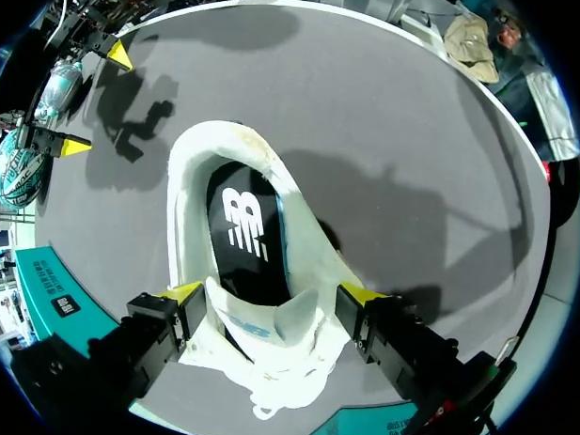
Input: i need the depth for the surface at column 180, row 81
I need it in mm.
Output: 197
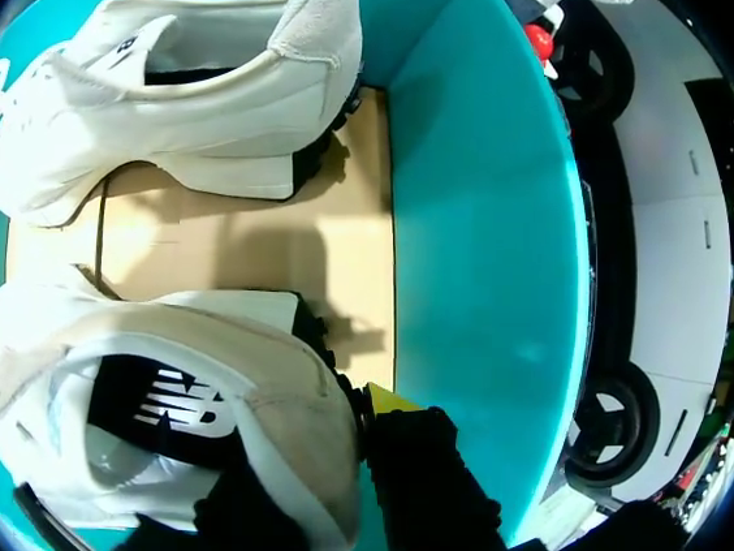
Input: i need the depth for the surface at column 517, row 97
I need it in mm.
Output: 80
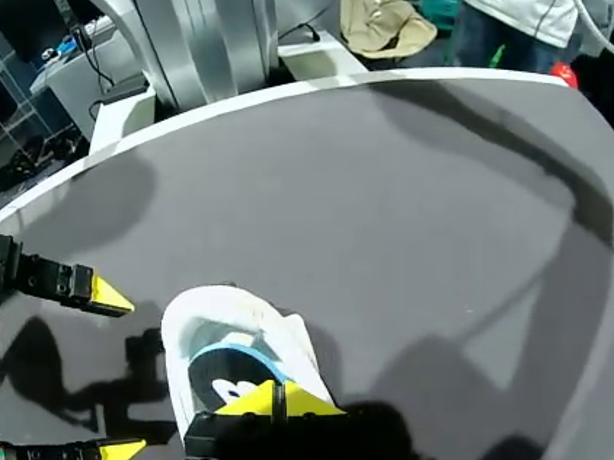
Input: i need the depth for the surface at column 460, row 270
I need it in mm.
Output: 255
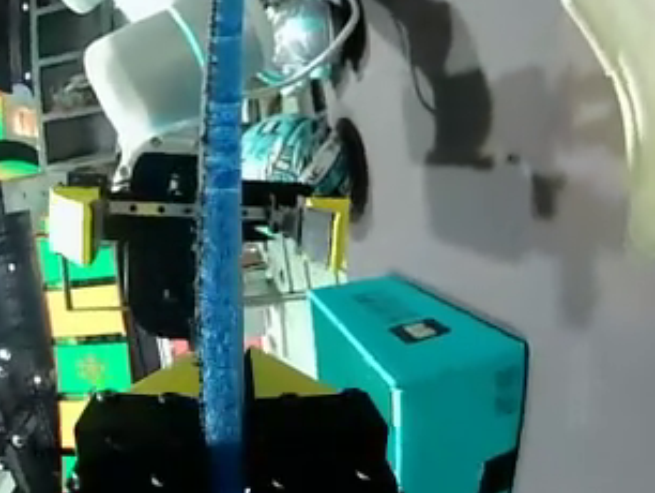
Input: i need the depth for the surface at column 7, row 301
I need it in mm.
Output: 5406
